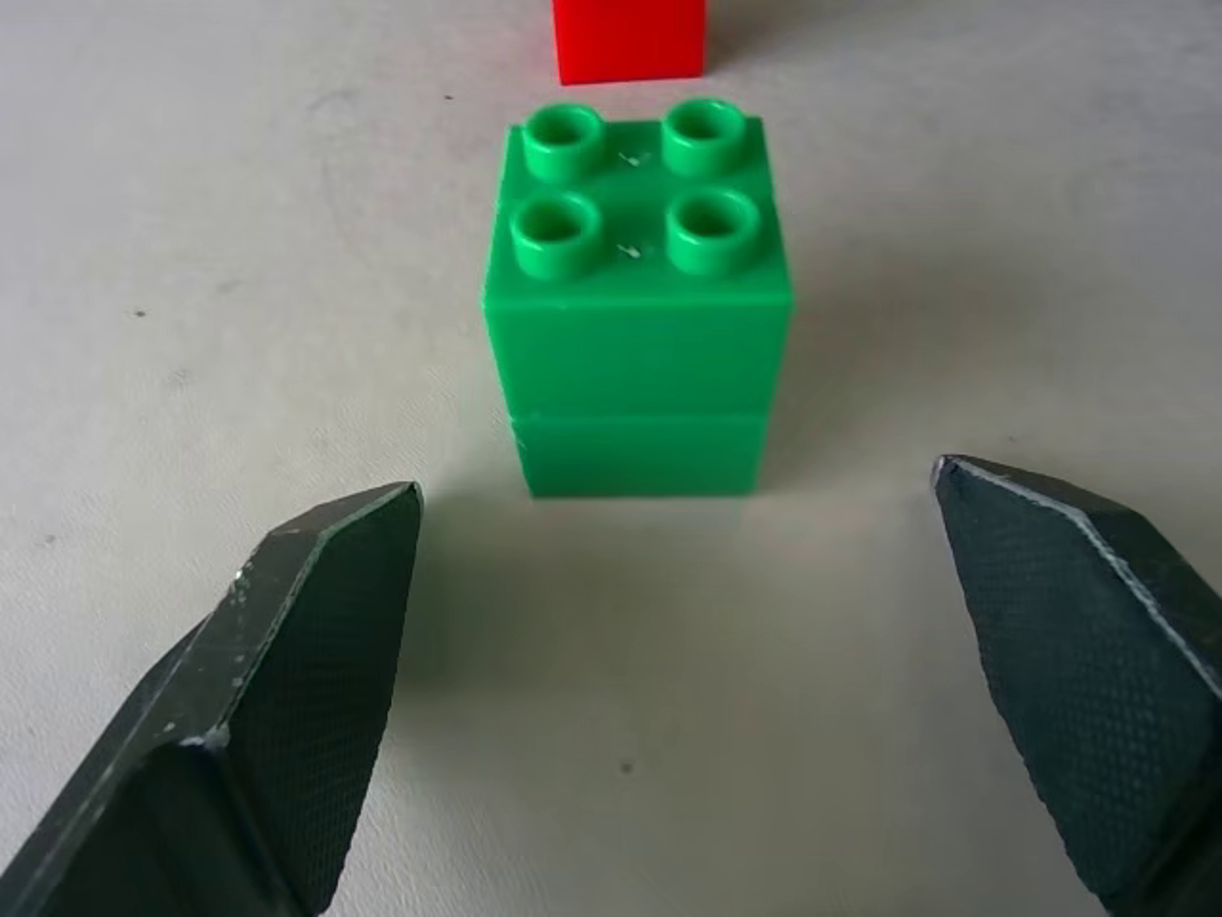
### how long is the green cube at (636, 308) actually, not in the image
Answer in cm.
about 4.7 cm

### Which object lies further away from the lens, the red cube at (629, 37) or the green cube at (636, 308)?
the red cube

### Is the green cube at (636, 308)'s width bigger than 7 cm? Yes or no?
no

